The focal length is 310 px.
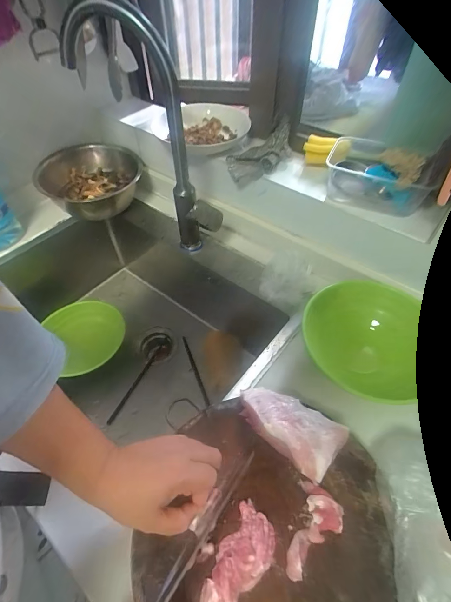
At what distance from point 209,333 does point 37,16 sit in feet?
2.118

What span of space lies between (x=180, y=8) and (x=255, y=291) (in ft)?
5.654

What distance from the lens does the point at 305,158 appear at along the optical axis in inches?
22.71

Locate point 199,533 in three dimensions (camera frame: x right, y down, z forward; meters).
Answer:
(-0.028, 0.244, 0.328)

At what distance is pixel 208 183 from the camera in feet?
2.240

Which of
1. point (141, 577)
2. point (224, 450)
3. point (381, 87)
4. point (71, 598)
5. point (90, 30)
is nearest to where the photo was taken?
point (141, 577)

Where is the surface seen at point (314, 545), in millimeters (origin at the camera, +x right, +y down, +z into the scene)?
(92, 253, 324)

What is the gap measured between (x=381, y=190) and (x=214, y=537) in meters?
0.532

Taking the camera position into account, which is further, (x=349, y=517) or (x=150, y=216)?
(x=150, y=216)

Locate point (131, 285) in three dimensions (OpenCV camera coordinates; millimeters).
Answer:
(-267, -43, 890)

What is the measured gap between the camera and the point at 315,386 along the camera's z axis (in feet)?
1.556

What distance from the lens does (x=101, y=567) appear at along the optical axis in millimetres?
344

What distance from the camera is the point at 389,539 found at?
32.3 centimetres

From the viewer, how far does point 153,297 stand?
863 mm

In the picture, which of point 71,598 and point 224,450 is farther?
point 71,598

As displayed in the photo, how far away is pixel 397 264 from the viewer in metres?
0.511

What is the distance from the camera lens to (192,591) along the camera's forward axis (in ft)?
1.000

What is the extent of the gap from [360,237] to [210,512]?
45.0cm

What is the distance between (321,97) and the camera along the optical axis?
894 millimetres

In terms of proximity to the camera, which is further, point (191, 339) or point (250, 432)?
point (191, 339)

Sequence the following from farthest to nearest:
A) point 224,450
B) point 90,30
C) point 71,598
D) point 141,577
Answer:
point 90,30 → point 71,598 → point 224,450 → point 141,577

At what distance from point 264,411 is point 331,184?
0.377 metres

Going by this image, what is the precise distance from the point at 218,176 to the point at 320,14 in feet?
2.656
